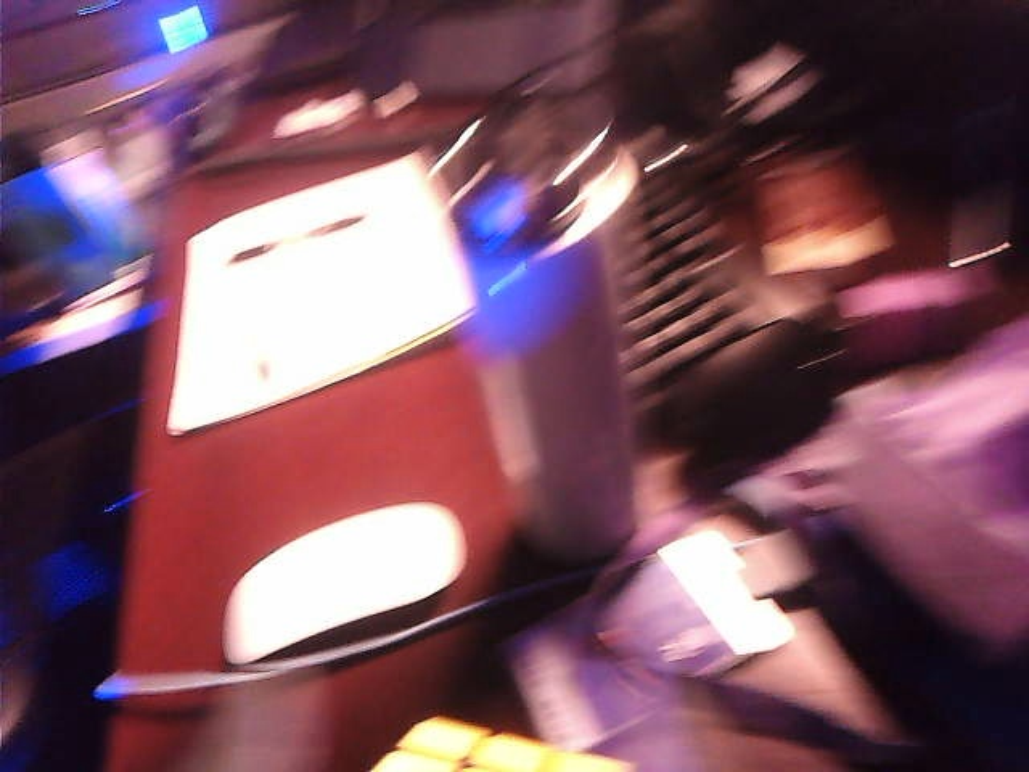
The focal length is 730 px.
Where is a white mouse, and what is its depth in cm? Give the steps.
Pixel: (377, 562)
Opposite edges: (226, 616), (460, 531)
Span in pixels = sqrt((460 - 226)^2 + (616 - 531)^2) = 249 px
Actual span ≈ 12.7 cm
Depth = focal length * actual span / span in pixels = 730 * 12.7 / 249 = 37.2 cm
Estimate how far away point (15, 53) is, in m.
1.106
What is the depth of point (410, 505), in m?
0.411
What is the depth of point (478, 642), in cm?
34.2
